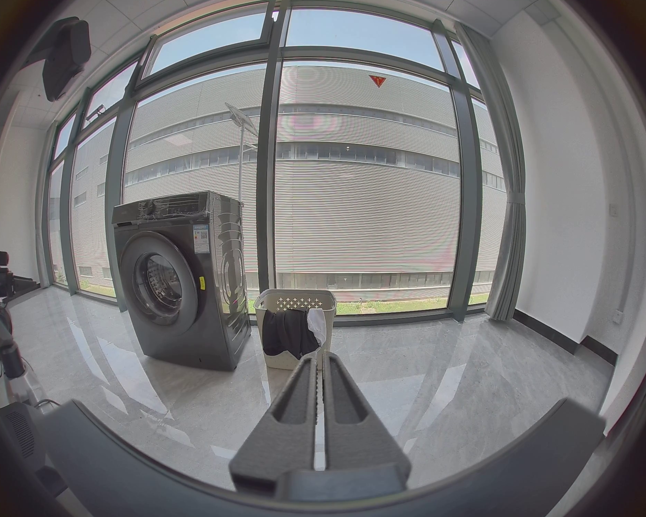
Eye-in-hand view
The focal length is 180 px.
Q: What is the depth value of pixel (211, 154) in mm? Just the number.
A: 1019
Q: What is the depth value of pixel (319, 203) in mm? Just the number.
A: 1126
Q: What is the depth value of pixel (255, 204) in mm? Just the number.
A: 1068
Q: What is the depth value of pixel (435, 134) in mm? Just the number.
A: 1069
